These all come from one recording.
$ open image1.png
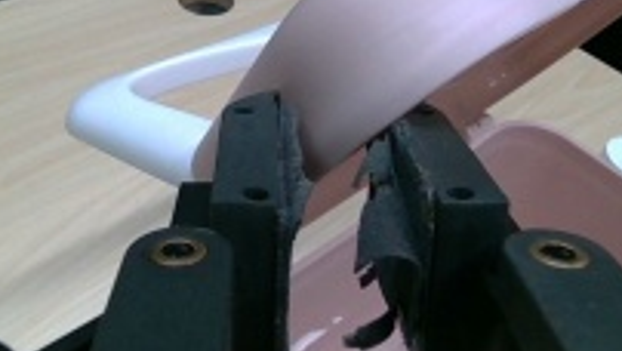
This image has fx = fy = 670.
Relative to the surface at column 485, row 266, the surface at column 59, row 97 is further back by 38.2 centimetres.
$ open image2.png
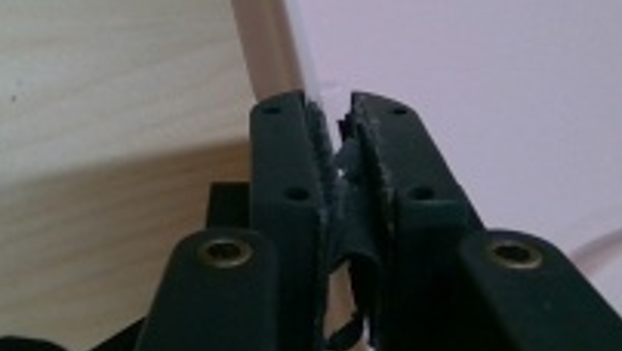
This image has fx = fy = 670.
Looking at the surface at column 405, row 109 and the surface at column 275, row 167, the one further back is the surface at column 405, row 109.
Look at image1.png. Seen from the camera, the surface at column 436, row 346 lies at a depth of 8.3 centimetres.
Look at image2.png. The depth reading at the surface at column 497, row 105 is 21.1 centimetres.
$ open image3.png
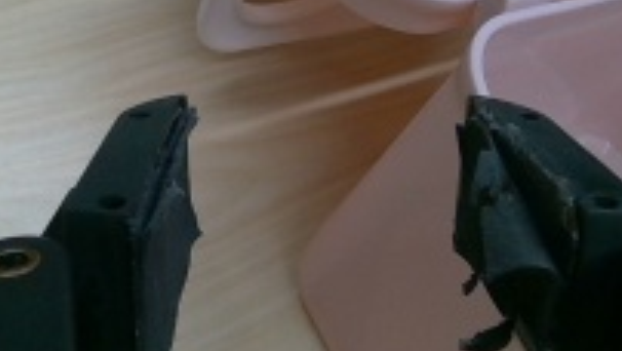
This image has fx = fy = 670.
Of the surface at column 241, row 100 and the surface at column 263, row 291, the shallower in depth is the surface at column 263, row 291.
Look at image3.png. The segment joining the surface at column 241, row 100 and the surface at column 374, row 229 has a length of 10.8 centimetres.
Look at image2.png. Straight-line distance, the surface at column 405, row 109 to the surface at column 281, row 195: 4.2 centimetres.
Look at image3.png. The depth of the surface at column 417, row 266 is 18.8 centimetres.
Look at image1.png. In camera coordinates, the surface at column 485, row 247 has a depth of 7.8 centimetres.
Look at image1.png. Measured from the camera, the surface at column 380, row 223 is 9.0 centimetres away.
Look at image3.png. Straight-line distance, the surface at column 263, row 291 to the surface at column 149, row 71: 10.1 centimetres.
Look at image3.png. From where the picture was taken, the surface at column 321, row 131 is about 29.2 centimetres away.
